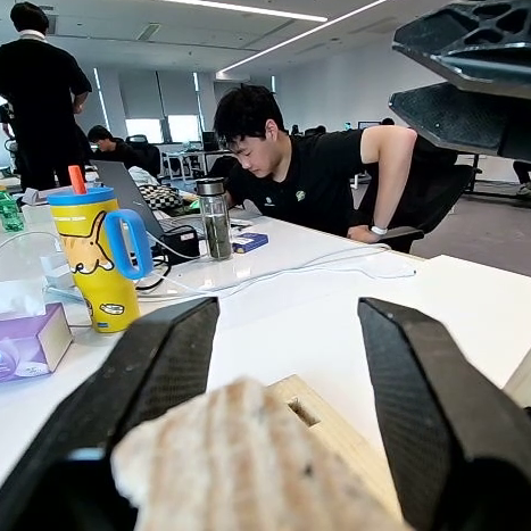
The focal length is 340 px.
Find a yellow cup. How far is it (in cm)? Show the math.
Pixel: (89, 218)
Opposite edges: (71, 268), (147, 241)
Size in the image = sqrt((147 - 71)^2 + (268 - 241)^2) = 81 px
Real size: about 11.3 cm
Distance from the camera = focal length * real size / size in the image = 340 * 11.3 / 81 = 47.4 cm
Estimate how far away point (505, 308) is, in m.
0.517
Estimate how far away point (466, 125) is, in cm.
15.2
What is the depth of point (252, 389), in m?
0.068
